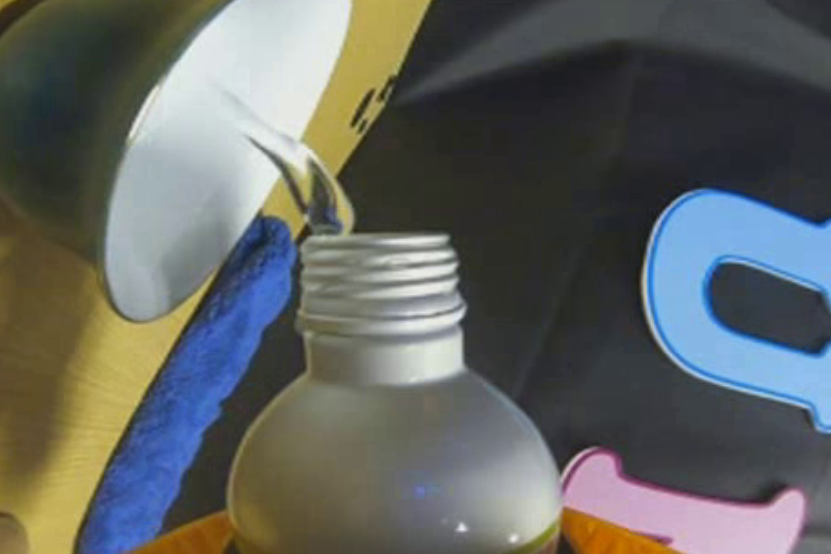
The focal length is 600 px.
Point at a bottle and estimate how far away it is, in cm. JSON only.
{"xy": [390, 487], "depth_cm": 9.4}
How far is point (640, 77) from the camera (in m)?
0.51
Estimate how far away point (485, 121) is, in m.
0.51
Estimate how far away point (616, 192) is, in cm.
50.7
